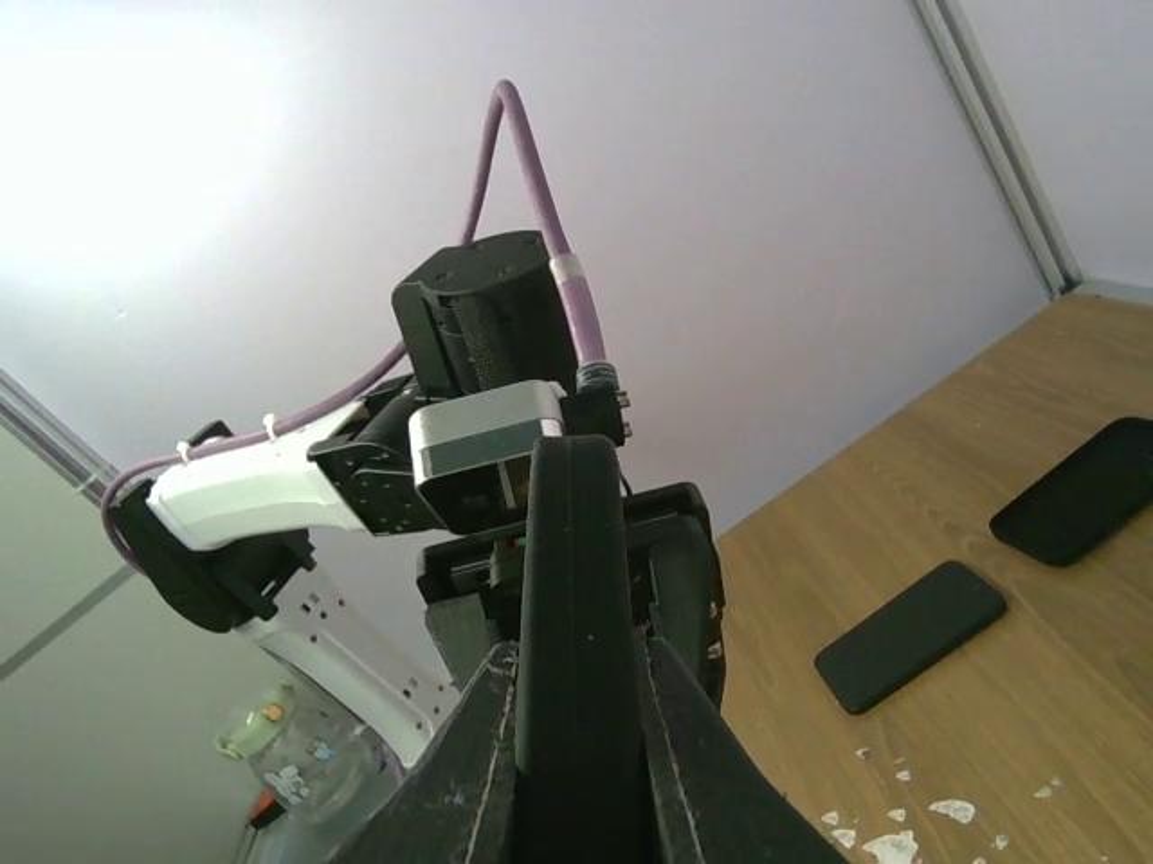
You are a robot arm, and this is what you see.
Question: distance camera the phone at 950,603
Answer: I'd say 55.0 cm.

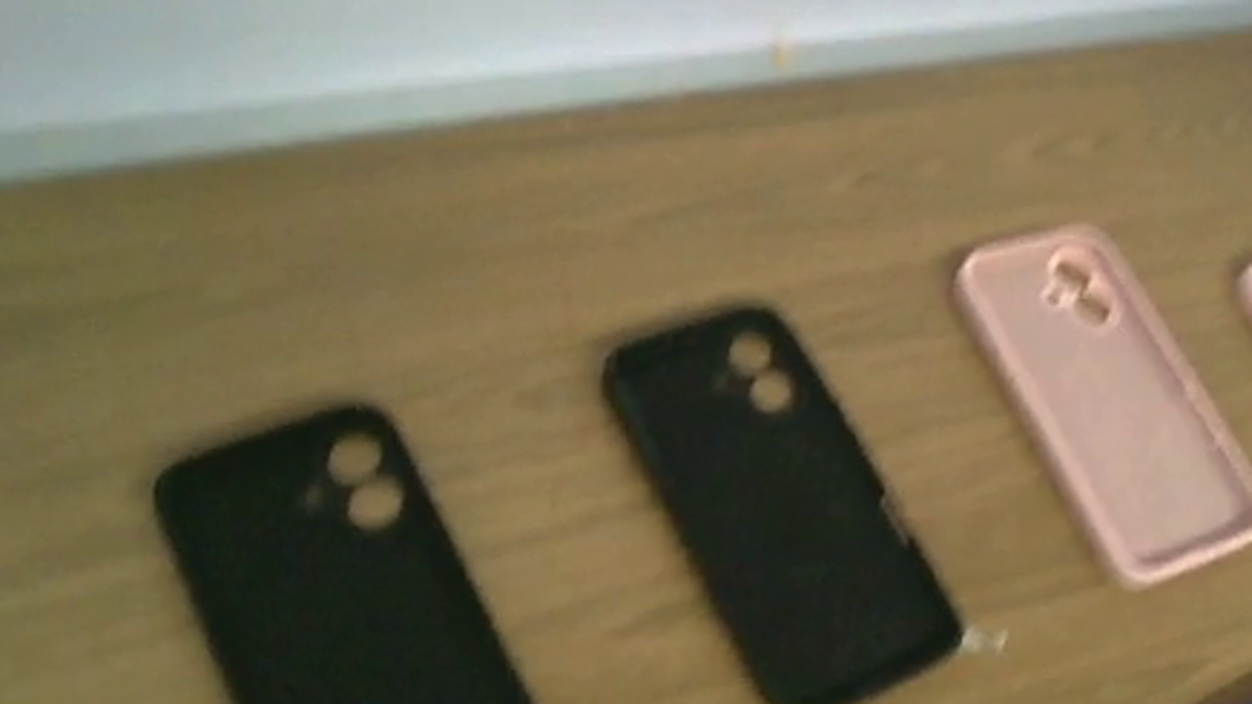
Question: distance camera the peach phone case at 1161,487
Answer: I'd say 44.3 cm.

